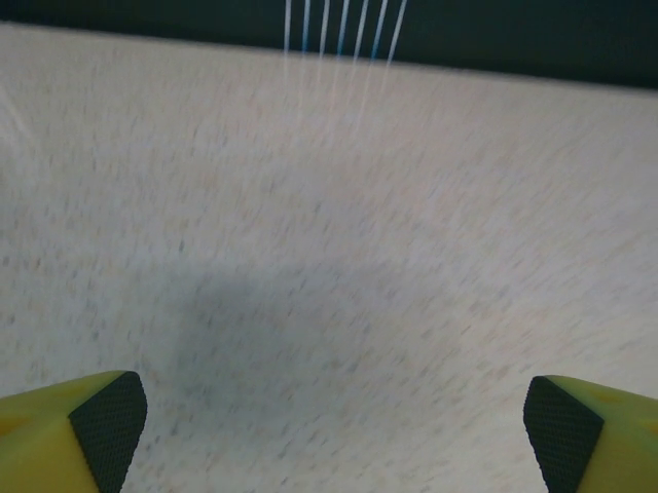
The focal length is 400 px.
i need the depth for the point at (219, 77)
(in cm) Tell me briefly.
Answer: Close to 37.0 cm.
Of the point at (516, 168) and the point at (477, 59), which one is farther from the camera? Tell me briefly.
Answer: The point at (477, 59) is the more distant one.
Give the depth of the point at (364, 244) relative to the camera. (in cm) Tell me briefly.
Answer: Depth: 27.3 cm.
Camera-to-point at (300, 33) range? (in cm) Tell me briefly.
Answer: Roughly 41.2 cm.
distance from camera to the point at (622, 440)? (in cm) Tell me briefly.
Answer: 6.3 cm, roughly.
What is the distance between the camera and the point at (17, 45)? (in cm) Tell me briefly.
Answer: The depth is 36.3 cm.
